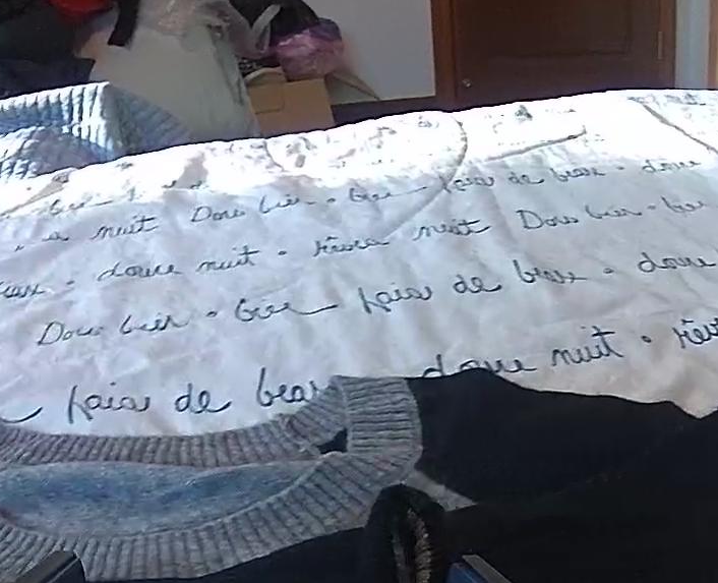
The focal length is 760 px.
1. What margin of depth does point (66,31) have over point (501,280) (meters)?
1.242
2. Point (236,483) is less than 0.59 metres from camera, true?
Yep.
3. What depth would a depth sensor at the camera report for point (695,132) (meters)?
0.571
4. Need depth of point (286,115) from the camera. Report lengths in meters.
2.018
